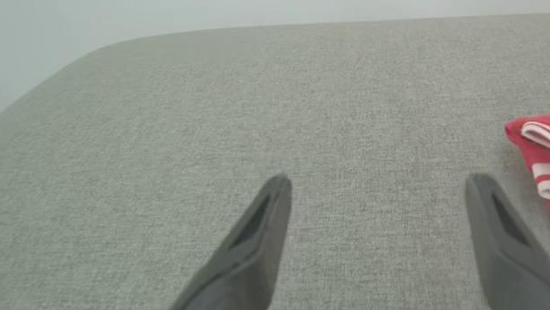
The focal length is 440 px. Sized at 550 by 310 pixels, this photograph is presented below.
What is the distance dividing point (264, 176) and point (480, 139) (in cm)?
12.1

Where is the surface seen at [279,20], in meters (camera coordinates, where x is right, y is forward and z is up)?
(0.010, 0.641, 0.192)

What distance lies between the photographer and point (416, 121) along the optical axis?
250mm

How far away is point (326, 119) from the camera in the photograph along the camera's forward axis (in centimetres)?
27.1

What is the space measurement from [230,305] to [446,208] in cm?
14.5

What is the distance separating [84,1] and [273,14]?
268 millimetres

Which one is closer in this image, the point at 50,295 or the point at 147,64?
the point at 50,295

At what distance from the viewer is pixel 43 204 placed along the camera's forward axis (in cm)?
27.1

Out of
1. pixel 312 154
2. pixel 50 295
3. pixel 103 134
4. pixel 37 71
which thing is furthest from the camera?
pixel 37 71

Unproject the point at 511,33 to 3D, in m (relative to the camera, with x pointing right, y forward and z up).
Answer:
(0.199, 0.340, 0.105)

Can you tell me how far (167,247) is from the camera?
0.22 m

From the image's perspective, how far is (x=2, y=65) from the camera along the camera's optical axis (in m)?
0.78

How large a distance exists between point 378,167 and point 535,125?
0.08 m

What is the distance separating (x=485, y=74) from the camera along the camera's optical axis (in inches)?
11.07

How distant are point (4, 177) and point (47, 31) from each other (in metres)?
0.49

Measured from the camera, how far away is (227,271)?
0.264 feet

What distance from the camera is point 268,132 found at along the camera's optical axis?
0.27 m

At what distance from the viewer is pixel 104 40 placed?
2.337 ft

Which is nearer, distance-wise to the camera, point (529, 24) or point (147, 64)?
point (529, 24)

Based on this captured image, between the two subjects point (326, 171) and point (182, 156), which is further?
point (182, 156)

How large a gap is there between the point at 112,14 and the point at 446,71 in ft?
1.78

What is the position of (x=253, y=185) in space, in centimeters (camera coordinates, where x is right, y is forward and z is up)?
(-1.0, 23.8, -1.6)

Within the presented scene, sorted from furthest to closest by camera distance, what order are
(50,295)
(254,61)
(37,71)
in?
(37,71), (254,61), (50,295)
